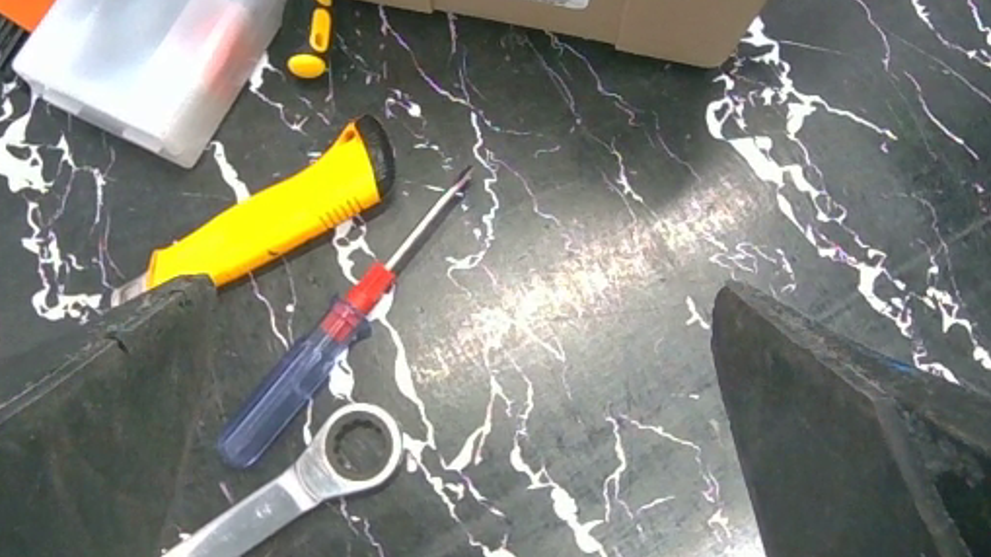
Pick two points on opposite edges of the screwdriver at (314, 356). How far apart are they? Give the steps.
True size ≈ 16.4 cm
Opposite edges: (225, 461), (471, 174)
Apparent size = √((471 - 225)² + (461 - 174)²) = 378 px
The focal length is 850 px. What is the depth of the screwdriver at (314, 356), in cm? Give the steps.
Distance = focal length · true size / apparent size = 850 · 16.4 / 378 = 36.9 cm
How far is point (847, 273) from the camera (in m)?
0.38
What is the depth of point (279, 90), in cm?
41.7
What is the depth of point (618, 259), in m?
0.39
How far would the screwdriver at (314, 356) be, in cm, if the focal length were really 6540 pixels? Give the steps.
Distance = focal length · true size / apparent size = 6540 · 16.4 / 378 = 283.7 cm
